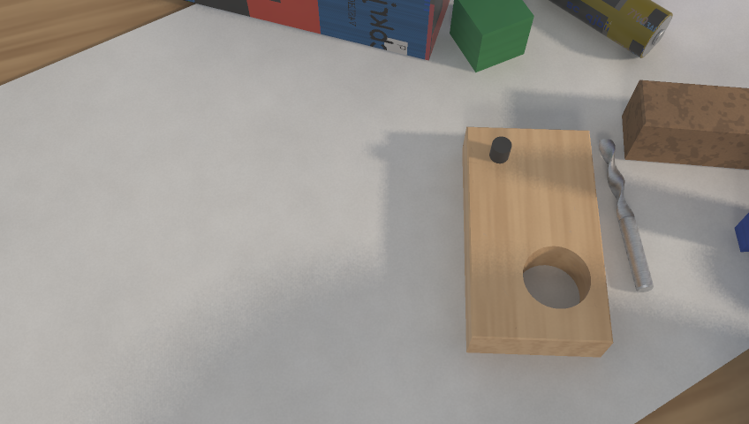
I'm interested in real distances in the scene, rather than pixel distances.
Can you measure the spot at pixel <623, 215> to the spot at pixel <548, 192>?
roughly 3cm
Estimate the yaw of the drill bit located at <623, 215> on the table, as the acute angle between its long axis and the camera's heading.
roughly 5°
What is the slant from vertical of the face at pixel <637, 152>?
roughly 0°
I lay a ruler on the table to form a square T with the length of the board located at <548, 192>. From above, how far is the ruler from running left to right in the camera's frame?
roughly 2°
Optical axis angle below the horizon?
roughly 62°
